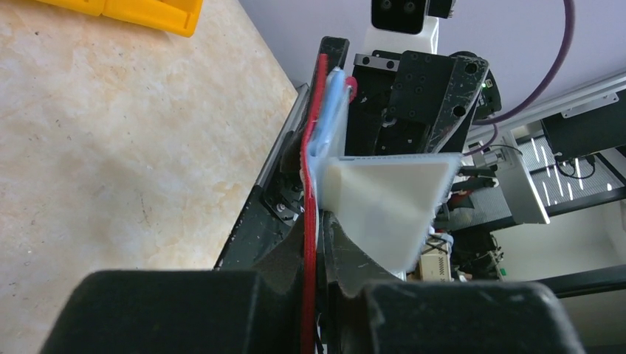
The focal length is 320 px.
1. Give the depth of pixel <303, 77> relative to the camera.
about 752 millimeters
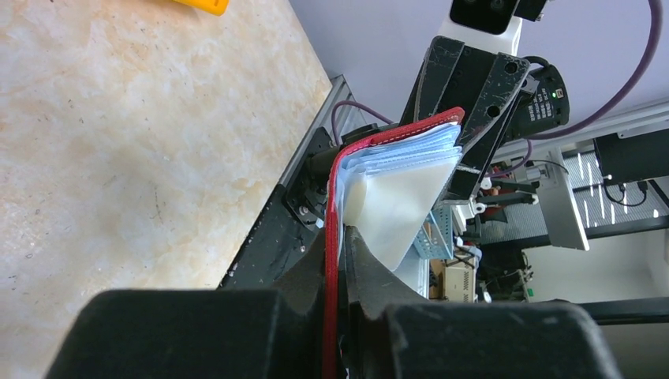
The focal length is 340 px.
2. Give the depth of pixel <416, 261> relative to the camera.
about 900 millimeters
